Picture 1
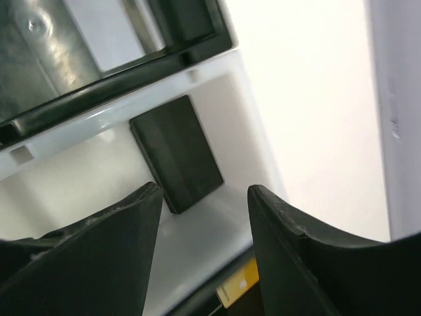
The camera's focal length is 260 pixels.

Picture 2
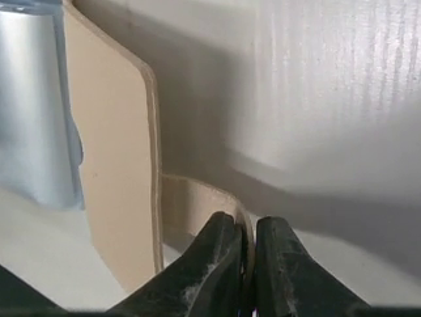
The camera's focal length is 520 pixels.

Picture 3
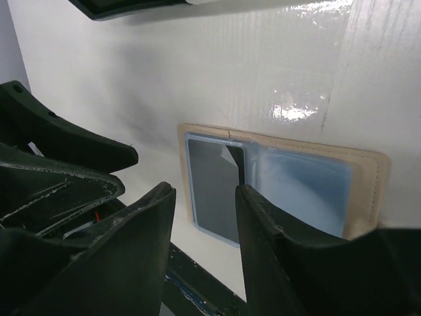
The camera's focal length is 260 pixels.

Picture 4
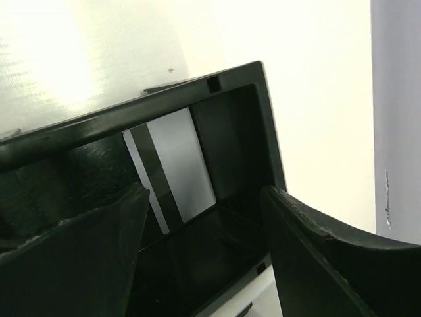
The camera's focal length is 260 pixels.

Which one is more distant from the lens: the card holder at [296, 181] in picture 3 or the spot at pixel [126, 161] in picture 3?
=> spot at pixel [126, 161] in picture 3
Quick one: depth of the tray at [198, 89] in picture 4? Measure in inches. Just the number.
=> 5
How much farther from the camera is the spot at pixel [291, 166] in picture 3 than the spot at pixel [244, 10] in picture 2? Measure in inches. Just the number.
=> 1
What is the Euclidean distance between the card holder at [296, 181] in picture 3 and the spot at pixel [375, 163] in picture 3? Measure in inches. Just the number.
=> 2
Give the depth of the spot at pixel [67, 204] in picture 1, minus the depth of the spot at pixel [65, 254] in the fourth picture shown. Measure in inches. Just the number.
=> 5
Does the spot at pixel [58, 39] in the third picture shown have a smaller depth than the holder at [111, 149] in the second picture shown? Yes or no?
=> no
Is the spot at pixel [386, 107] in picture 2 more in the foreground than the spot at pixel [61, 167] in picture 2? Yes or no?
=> yes
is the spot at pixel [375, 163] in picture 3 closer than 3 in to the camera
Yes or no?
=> no
